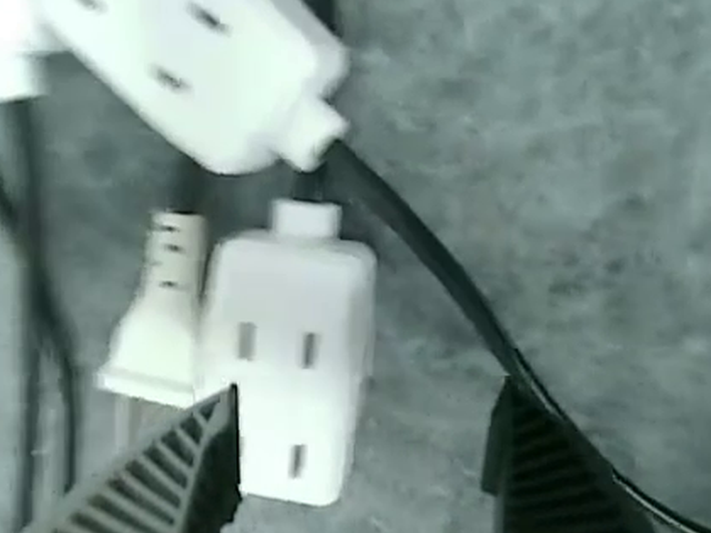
> Say whether point 65,442 is located less than 100 millimeters from the camera that shot this. Answer yes or no.
no
> Measure how far point 217,450 and point 601,523 are from each other. Give it in millimetres. Number only.
51
> So how far away from us is point 408,410 in this picture? Give it in millimetres. Number only.
143
